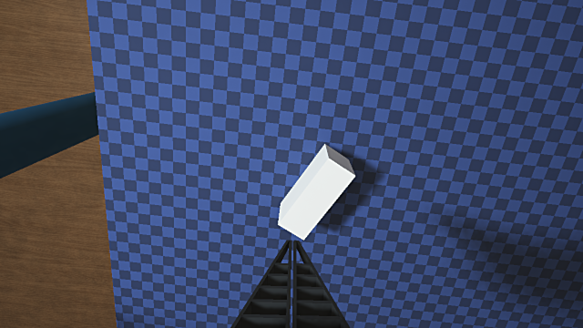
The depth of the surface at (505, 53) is 28.4 centimetres.
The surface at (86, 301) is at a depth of 159.1 centimetres.
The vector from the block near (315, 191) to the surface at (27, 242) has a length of 173.6 centimetres.
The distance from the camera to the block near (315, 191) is 28.6 centimetres.
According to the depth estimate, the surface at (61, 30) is 117.3 centimetres from the camera.
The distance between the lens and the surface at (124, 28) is 28.4 centimetres.
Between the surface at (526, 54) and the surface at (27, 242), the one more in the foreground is the surface at (526, 54).
